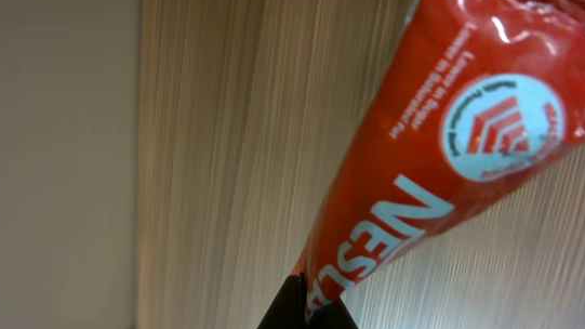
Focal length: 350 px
Q: How far away does pixel (470, 290) sit from the point where this was shot, in centimetres?
A: 23.7
Q: Report the depth value at pixel (247, 110). Answer in centimetres.
A: 30.1
Q: How far off is pixel (229, 208) from whoever took this picture, in centimetres?
A: 31.8
Q: Distance between pixel (42, 89) and pixel (470, 290) please
Answer in centimetres.
A: 33.9
Q: From the viewpoint of this shot, is pixel (342, 83) under 12 centimetres away?
A: no
Q: Find the depth of pixel (128, 140). Answer in centimetres.
A: 33.5
